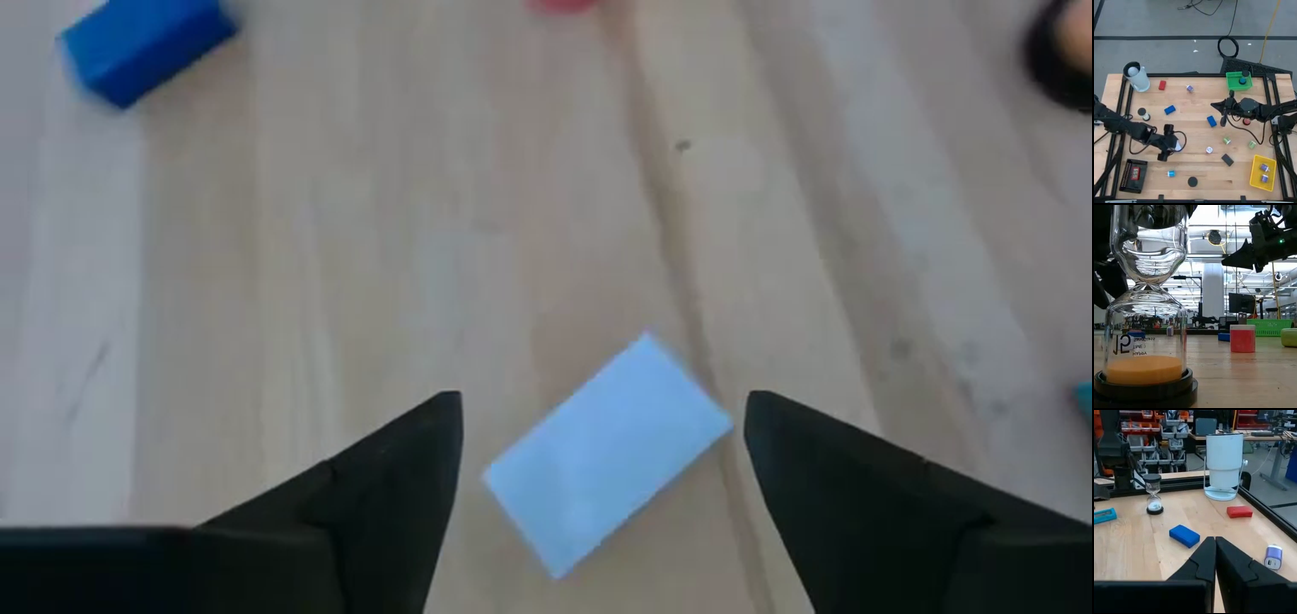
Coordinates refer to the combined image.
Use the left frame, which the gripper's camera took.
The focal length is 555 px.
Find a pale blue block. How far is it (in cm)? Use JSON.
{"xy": [607, 451], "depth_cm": 14.7}
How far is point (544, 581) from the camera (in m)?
0.154
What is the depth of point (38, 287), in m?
0.207
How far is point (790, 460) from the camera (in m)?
0.090
